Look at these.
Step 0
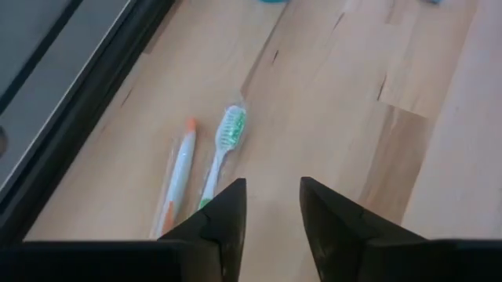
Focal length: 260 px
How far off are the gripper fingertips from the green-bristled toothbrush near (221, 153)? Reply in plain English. 74 millimetres away.
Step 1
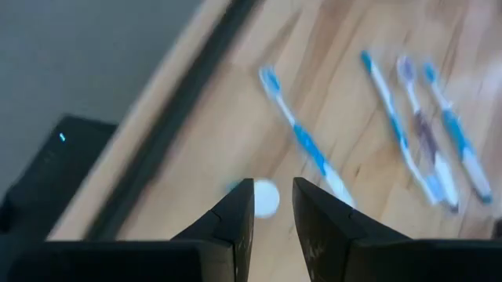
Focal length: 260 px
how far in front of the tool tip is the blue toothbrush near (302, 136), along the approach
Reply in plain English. About 146 millimetres.
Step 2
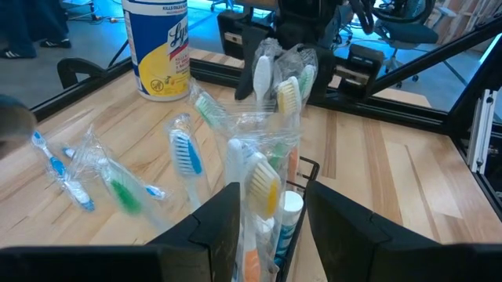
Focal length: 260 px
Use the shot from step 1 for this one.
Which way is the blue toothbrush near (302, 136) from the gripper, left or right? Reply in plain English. Right, I think.
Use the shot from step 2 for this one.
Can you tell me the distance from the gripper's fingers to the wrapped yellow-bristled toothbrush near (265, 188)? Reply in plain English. Looks like 5 millimetres.
